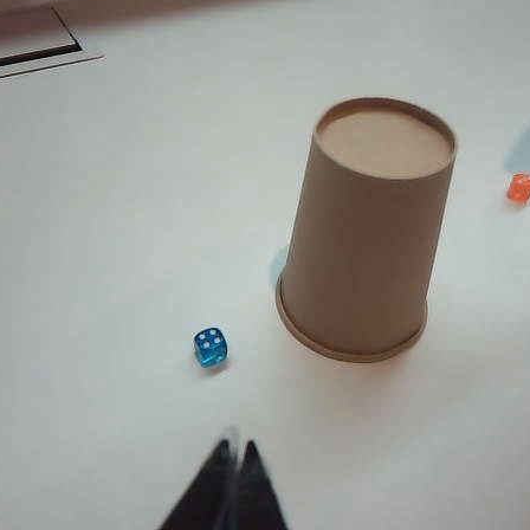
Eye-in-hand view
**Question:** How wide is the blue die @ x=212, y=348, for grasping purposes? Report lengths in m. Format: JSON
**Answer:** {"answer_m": 0.014}

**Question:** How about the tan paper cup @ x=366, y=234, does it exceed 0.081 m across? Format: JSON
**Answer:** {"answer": false}

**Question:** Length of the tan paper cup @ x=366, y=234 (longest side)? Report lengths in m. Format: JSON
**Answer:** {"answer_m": 0.112}

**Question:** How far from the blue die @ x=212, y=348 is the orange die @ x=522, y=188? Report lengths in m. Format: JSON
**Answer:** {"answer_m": 0.206}

